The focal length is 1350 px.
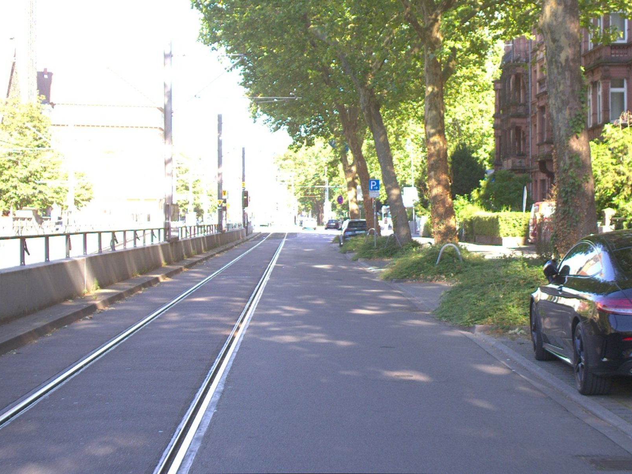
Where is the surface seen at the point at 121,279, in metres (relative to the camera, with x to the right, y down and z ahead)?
(-4.02, 0.87, 27.95)

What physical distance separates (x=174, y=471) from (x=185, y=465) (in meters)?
0.10

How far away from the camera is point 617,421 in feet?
34.4

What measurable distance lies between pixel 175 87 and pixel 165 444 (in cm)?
3397

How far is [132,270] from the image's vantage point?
29506mm

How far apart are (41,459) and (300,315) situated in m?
13.0

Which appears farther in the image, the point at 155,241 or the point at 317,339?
the point at 155,241

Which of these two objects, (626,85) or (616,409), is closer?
(616,409)

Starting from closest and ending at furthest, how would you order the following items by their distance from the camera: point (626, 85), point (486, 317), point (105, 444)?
1. point (105, 444)
2. point (486, 317)
3. point (626, 85)

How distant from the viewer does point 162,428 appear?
979 centimetres

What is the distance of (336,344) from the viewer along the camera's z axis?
16.4 metres

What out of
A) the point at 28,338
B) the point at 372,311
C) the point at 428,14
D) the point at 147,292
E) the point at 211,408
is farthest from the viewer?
the point at 428,14

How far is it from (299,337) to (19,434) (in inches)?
315

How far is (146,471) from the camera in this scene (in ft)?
27.2

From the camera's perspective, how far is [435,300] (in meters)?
25.7

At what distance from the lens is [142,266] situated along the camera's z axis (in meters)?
31.4

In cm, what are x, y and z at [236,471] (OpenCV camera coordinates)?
(-48, 141, 818)

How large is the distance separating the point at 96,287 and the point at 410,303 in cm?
577

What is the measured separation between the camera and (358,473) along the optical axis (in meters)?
8.32

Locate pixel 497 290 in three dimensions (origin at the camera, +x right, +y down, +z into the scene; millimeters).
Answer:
(2538, 739, 18891)

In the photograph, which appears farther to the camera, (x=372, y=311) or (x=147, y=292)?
(x=147, y=292)

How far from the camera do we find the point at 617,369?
10.9 meters

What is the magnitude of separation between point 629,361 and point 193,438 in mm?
3608
